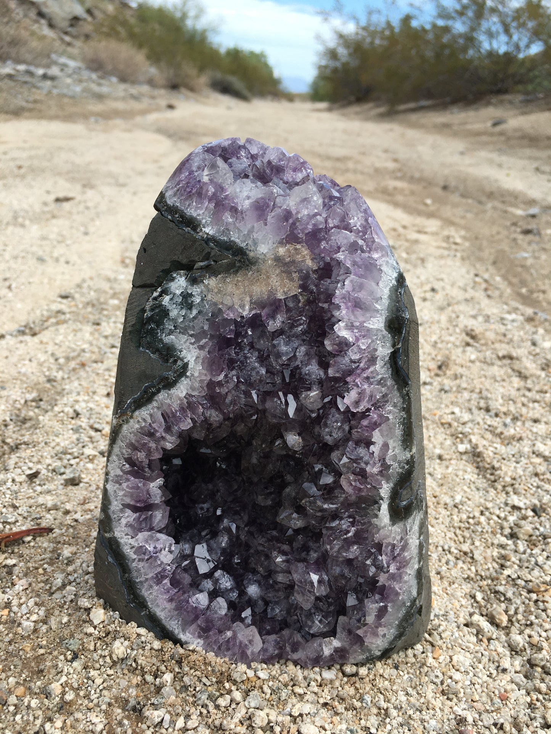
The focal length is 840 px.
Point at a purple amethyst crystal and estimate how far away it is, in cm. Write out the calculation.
Pixel: (265, 421)
Opposite edges: (254, 141), (276, 659)
Span in pixels = sqrt((276 - 254)**2 + (659 - 141)**2) = 518 px
Real span ~ 22.0 cm
Depth = focal length * real span / span in pixels = 840 * 22.0 / 518 = 35.7 cm
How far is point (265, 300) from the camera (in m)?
0.35
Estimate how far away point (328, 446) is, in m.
0.36
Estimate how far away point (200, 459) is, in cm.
37.6
